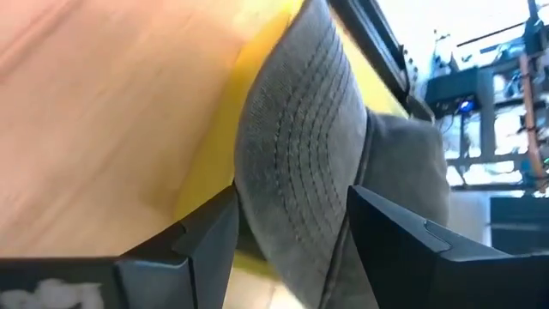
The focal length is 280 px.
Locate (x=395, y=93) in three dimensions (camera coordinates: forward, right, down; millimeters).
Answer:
(421, 184, -92)

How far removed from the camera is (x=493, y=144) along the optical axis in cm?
262.7

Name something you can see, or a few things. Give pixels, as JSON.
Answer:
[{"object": "grey cap", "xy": [299, 154]}]

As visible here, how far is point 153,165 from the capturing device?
6.66 inches

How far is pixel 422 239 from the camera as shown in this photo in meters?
0.066

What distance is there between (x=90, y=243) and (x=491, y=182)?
142.72 inches

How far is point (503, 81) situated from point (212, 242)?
3.625 metres

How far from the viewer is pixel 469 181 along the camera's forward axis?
9.838 ft

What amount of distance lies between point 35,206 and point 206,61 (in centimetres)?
13.3

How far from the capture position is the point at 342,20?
13.78 inches

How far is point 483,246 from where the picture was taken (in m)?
0.064

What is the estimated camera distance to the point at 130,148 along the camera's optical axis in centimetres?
16.1

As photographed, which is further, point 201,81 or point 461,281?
point 201,81

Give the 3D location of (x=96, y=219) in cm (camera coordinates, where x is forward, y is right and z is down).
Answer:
(14.6, -9.3, 3.4)

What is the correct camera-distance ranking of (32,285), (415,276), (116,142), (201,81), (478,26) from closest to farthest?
(32,285), (415,276), (116,142), (201,81), (478,26)

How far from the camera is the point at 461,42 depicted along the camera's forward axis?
11.130 feet

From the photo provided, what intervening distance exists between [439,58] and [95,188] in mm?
4097

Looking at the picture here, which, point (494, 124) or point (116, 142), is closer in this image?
point (116, 142)
